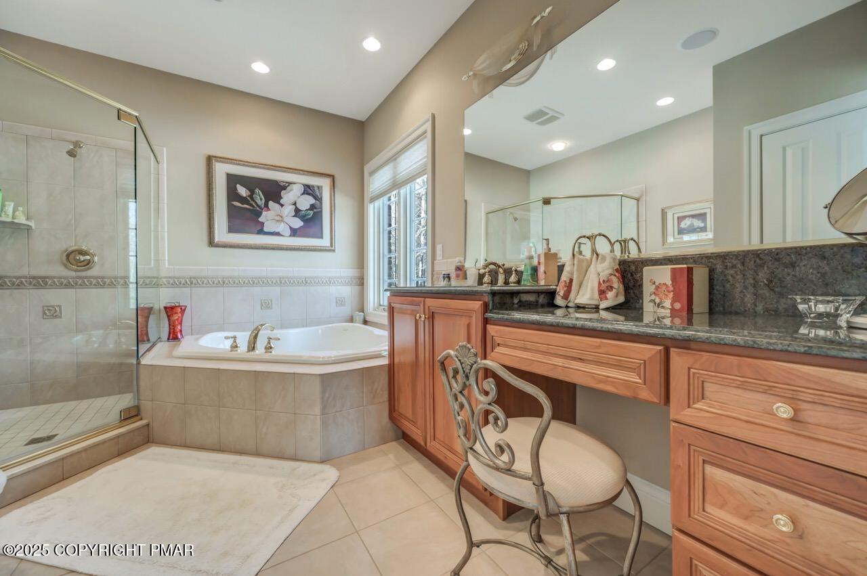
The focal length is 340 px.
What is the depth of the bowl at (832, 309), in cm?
80.2
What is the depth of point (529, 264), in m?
1.603
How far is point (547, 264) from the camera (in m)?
1.510
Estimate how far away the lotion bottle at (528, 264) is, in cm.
163.6
